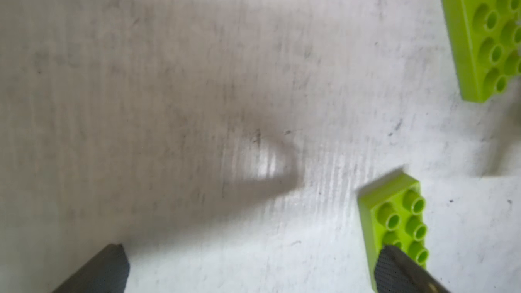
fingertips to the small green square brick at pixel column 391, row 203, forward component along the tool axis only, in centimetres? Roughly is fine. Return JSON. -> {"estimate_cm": 3}
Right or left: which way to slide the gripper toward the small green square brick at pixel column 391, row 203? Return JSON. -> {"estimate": "right"}
